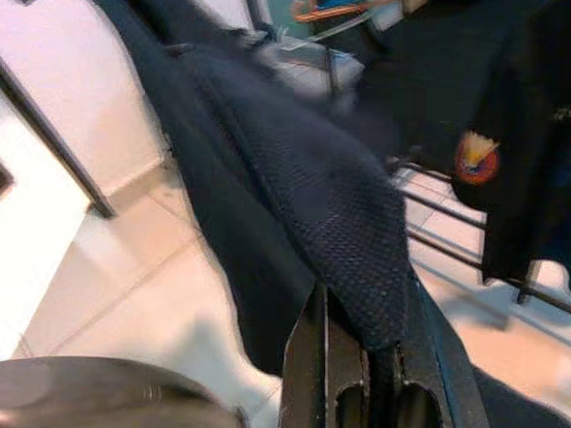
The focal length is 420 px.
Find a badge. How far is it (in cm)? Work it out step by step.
Position in the image: (477, 156)
Edges: (469, 183), (485, 137)
Size in pixels = sqrt((485 - 469)**2 + (183 - 137)**2) = 49 px
True size ~ 6.8 cm
Depth = focal length * true size / size in pixels = 420 * 6.8 / 49 = 58.3 cm
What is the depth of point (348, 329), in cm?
7.2
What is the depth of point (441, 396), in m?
0.065
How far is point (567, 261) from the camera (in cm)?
69.4
